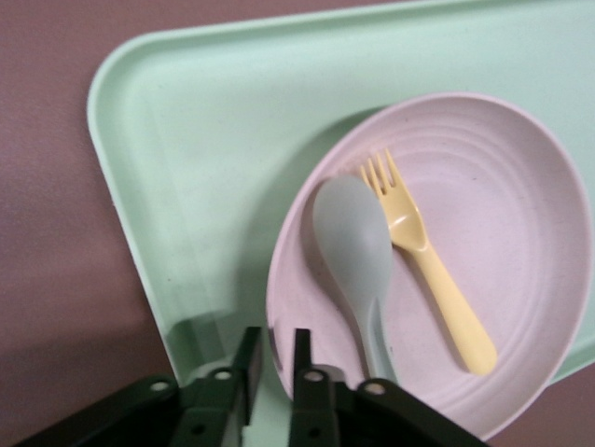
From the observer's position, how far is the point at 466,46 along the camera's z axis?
19.5 cm

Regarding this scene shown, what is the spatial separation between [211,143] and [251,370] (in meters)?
0.097

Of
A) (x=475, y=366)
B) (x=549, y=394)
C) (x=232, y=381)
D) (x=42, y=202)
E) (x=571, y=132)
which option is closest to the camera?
(x=232, y=381)

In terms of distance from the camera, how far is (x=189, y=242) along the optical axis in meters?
0.168

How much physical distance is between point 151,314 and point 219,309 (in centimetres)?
3.2

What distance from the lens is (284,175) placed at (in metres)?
0.176

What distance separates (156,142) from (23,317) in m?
0.096

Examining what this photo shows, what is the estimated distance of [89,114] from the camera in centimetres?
13.7

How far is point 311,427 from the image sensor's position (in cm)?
8.7

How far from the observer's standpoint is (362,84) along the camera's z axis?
180mm

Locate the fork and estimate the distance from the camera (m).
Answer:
[428, 270], 0.194 m

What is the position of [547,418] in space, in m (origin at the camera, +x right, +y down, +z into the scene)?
(0.206, 0.161, 0.292)

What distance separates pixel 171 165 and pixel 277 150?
49mm

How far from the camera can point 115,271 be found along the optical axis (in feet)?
0.542

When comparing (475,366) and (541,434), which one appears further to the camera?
(541,434)

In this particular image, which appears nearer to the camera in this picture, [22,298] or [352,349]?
[22,298]

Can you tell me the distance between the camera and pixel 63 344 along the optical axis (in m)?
0.165

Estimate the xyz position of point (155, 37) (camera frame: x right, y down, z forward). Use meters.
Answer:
(-0.056, -0.073, 0.142)

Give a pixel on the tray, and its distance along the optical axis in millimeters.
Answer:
(203, 139), 161 millimeters
